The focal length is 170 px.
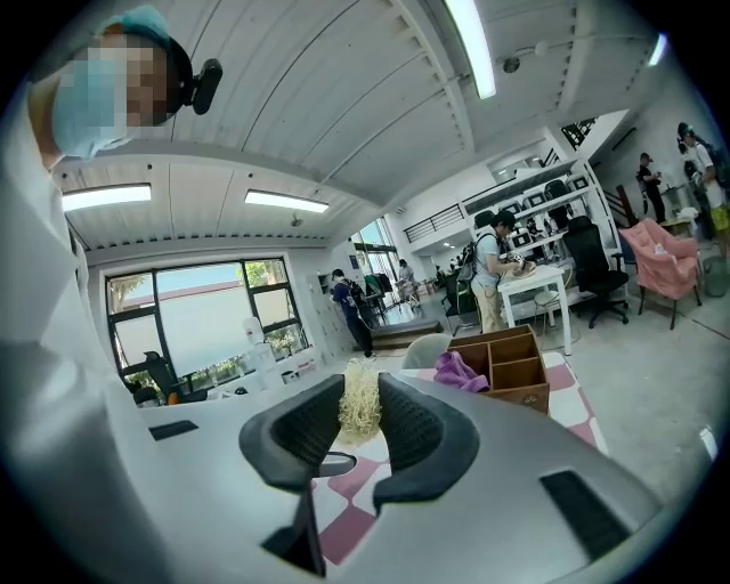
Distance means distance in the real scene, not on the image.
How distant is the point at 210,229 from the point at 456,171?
4.27 meters

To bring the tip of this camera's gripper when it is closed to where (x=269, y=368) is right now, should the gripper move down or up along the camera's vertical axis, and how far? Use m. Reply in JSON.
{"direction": "down", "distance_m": 1.292}

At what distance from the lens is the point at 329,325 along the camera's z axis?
334.2cm

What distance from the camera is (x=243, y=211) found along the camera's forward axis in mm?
2226

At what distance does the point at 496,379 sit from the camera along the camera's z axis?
0.26 metres

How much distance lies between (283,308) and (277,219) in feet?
6.25

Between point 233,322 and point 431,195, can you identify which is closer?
point 233,322

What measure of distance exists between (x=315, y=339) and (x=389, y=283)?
2949 mm

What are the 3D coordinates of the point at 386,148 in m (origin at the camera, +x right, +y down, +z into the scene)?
(0.320, -1.936, 1.980)

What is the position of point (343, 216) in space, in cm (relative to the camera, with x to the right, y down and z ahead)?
(-41.6, -160.2, 359.7)

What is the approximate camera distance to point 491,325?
62.53 inches

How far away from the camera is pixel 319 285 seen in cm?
340.3

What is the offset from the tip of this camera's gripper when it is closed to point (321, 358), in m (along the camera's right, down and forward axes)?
(-0.845, 1.367, 3.219)

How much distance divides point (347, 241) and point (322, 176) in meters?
3.00

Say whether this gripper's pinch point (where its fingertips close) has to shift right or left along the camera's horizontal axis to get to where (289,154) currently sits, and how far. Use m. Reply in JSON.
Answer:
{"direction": "left", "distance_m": 0.848}

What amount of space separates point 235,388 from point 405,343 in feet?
9.69

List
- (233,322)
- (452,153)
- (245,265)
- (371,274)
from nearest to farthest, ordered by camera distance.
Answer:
(452,153)
(233,322)
(245,265)
(371,274)

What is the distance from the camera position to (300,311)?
3.79 metres

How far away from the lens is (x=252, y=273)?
3281 mm

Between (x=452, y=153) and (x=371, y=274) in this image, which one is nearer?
(x=452, y=153)

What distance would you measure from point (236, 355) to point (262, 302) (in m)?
1.18

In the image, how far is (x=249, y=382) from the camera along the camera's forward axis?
7.790 feet

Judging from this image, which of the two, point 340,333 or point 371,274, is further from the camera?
point 371,274

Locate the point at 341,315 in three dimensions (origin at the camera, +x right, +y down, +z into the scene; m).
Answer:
(-0.452, 0.557, 3.617)

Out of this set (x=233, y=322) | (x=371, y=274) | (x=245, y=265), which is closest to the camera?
(x=233, y=322)

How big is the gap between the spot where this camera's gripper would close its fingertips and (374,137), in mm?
2529

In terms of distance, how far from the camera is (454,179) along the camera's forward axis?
6117 millimetres
